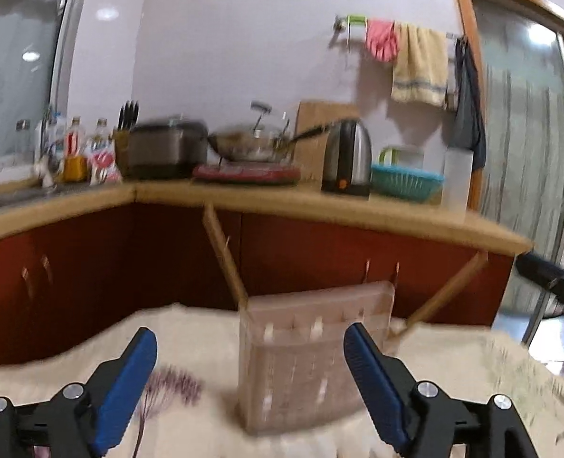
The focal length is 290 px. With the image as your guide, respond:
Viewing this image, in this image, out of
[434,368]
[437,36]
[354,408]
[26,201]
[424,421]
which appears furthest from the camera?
[437,36]

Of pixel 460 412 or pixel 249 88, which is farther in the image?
pixel 249 88

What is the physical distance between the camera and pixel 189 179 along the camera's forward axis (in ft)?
3.230

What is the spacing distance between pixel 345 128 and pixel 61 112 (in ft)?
4.048

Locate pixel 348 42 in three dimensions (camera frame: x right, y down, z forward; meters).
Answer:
(0.309, -0.819, 1.064)

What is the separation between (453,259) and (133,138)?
1053 mm

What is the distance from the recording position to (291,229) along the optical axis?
27.77 inches

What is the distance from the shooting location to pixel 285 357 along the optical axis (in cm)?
23.1

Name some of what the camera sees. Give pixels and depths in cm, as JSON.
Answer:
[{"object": "desk", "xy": [200, 447], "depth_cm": 23.5}, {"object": "perforated holder", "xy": [310, 361], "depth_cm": 24.0}]

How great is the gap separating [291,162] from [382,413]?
3.418 feet

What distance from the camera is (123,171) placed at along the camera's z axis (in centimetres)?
98.7

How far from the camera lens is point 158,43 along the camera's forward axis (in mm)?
1272

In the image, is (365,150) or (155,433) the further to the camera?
(365,150)

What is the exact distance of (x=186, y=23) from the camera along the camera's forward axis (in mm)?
1213

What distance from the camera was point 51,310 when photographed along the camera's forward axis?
0.514 metres

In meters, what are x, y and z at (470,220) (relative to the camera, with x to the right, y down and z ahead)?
(0.547, -0.036, 0.717)

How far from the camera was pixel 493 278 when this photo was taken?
0.599m

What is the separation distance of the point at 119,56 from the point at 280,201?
1.338 metres
